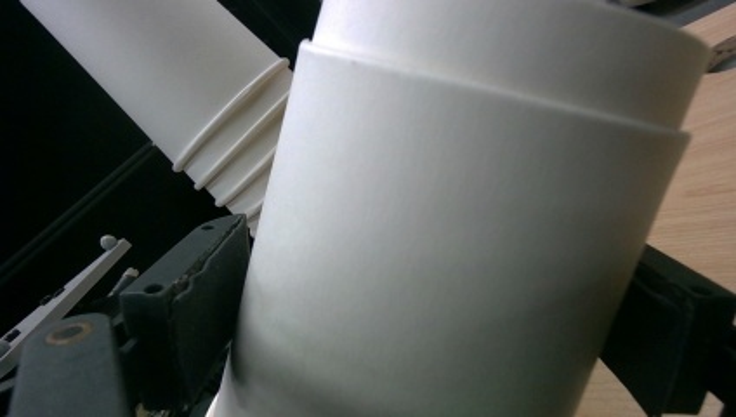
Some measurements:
the surface at (292, 252) depth (from camera) = 62 millimetres
true distance the surface at (309, 294) to the surface at (216, 247) = 27 millimetres
the surface at (466, 353) camera depth = 57 millimetres
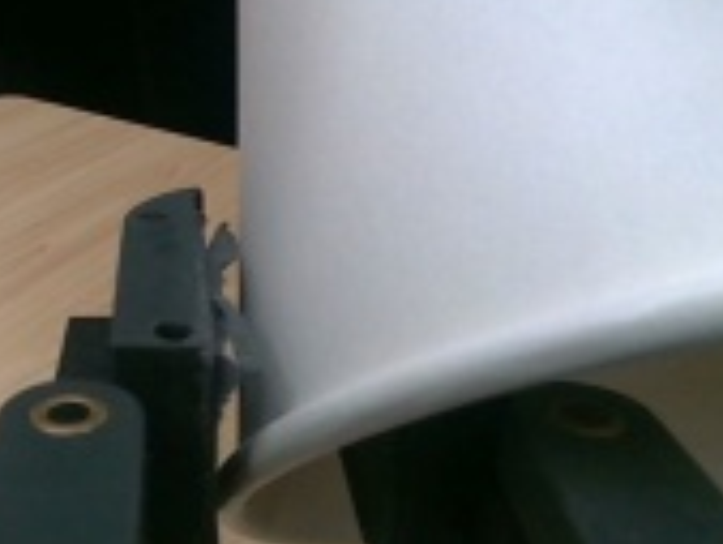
the surface at (66, 194) depth (from camera) = 451 millimetres
true distance the surface at (562, 134) to the surface at (562, 426) = 23 millimetres
the surface at (588, 541) camera depth = 66 millimetres
